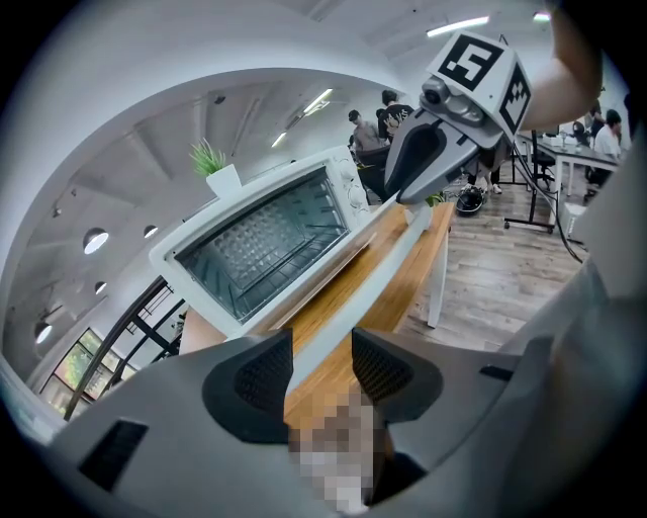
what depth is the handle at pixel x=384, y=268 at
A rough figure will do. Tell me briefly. Close to 13 cm.
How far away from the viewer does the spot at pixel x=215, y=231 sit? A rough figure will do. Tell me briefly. Depth: 22 cm.
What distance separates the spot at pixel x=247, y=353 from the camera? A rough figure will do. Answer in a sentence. I'd say 5 cm.
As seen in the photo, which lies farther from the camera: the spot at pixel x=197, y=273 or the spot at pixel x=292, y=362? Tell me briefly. Looks like the spot at pixel x=197, y=273.
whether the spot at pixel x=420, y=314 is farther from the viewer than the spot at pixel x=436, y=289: Yes
